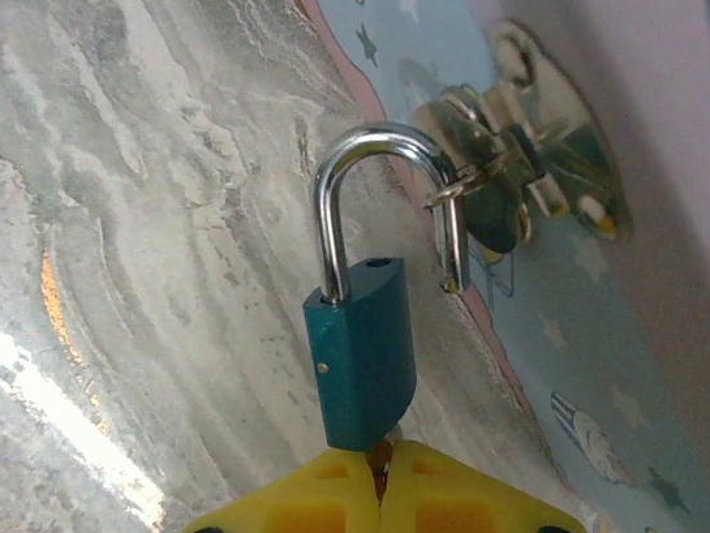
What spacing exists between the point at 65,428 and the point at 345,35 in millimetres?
93

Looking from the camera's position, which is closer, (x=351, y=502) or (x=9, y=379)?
(x=351, y=502)

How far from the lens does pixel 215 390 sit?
0.344 ft

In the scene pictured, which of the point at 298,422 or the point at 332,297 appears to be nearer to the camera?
the point at 332,297

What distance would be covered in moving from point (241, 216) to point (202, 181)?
1.0cm

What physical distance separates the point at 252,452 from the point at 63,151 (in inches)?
2.78

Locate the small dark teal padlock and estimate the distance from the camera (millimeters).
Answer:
[364,359], 79 millimeters

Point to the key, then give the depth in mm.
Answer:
[382,454], 85 mm

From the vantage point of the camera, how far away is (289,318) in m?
0.107

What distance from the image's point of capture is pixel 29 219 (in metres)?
0.100

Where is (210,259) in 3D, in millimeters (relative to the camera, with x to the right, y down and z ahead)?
(-29, -1, 104)

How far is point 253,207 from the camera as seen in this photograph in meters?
0.105

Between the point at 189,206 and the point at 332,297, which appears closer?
the point at 332,297

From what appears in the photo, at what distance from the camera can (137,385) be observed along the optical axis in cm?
10.3

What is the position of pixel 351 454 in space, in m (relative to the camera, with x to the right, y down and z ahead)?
(-0.001, 0.032, 0.085)

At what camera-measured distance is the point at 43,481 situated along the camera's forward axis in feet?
0.331

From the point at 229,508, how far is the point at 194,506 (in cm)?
4.2

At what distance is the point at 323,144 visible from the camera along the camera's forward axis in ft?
0.351

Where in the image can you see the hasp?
[530, 181]

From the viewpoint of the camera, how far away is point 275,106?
106 mm

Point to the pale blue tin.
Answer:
(633, 359)
